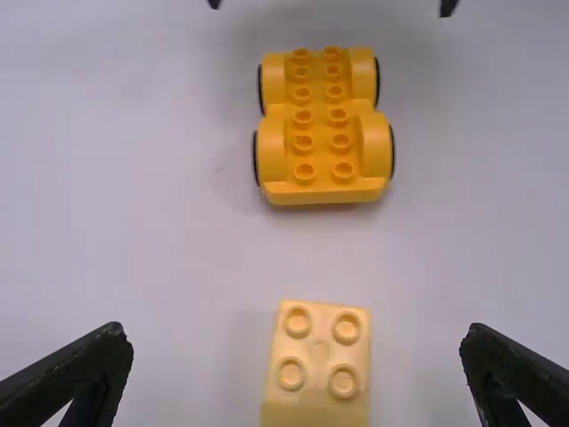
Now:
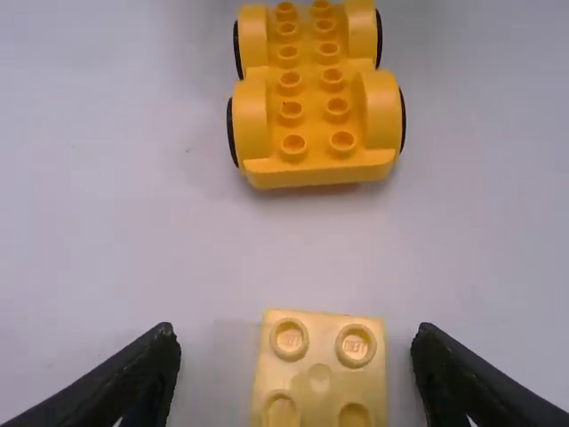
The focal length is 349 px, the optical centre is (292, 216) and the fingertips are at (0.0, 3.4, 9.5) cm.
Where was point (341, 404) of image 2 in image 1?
[335, 370]
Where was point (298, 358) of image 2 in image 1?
[303, 336]
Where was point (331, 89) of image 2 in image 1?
[336, 125]
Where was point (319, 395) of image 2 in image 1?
[319, 363]
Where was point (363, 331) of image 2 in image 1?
[353, 317]
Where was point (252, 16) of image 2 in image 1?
[273, 62]
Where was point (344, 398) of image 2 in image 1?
[338, 366]
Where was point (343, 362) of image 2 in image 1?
[338, 340]
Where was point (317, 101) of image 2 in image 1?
[325, 136]
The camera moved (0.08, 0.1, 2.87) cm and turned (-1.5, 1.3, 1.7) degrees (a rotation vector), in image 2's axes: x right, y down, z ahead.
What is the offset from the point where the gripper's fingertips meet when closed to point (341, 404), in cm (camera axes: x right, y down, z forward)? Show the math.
In image 1: (335, 370)
Lens distortion: small
Without the rotation = (335, 370) rotated by (1.5, -1.3, -1.7) degrees = (331, 358)
Parallax in y = 358 - 404 = -46 px
Pixels from centre = 358 - 216 = 142 px
Depth = (focal length * move down - pixels from centre * move ahead) / parallax = (349 * 0.1 - 142 * 2.87) / (-46) = (34.9 - 407.54) / (-46) = -372.64 / (-46) = 8.1 cm
Right of the camera = (x - centre x) * depth / focal length = (341 - 292) * 8.1 / 349 = 1.1 cm
Down from the camera = (y - centre y) * depth / focal length = (404 - 216) * 8.1 / 349 = 4.4 cm
Offset = (right, down, depth) - fingertips = (1.1, 4.4, 8.1) - (0.0, 3.4, 9.5) = (1.1, 1.0, -1.4) cm
Is that point where the fingertips would close? yes
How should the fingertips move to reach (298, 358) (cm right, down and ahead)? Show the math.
In image 1: (303, 336)
Lens distortion: small
Without the rotation = (303, 336) rotated by (1.5, -1.3, -1.7) degrees = (298, 326)
Parallax in y = 326 - 358 = -32 px
Pixels from centre = 326 - 216 = 110 px
Depth = (focal length * move down - pixels from centre * move ahead) / parallax = (349 * 0.1 - 110 * 2.87) / (-32) = (34.9 - 315.7) / (-32) = -280.8 / (-32) = 8.8 cm
Right of the camera = (x - centre x) * depth / focal length = (298 - 292) * 8.8 / 349 = 0.2 cm
Down from the camera = (y - centre y) * depth / focal length = (358 - 216) * 8.8 / 349 = 3.6 cm
Offset = (right, down, depth) - fingertips = (0.2, 3.6, 8.8) - (0.0, 3.4, 9.5) = (0.2, 0.2, -0.7) cm
Is that point where the fingertips would close? yes
